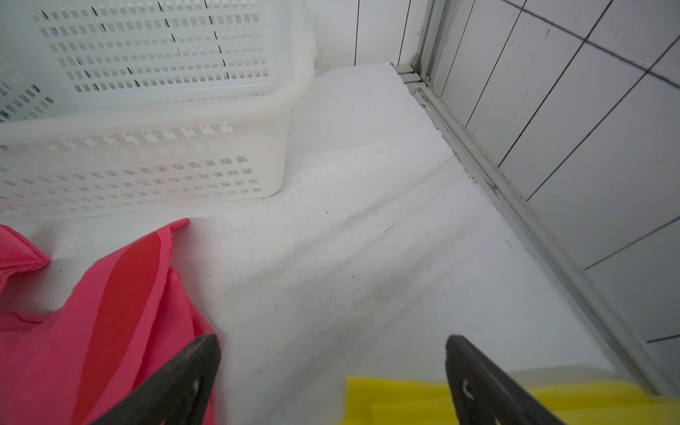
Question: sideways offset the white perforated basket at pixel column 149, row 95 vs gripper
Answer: left 263 millimetres

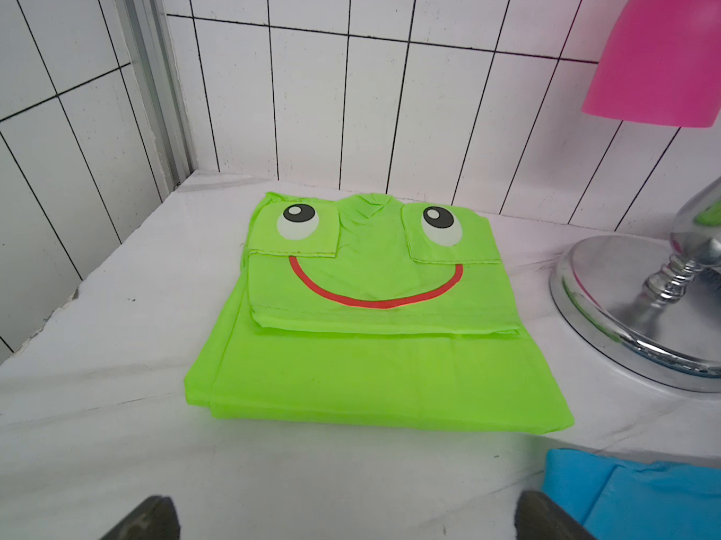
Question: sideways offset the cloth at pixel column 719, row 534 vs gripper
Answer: right 191 millimetres

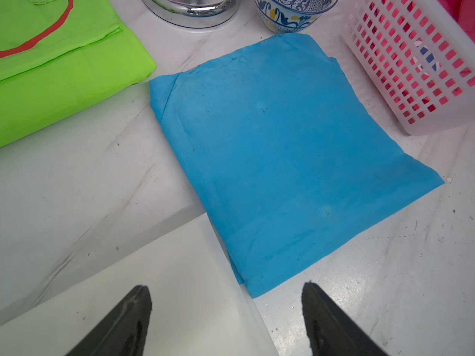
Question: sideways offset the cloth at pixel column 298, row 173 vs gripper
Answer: right 83 millimetres

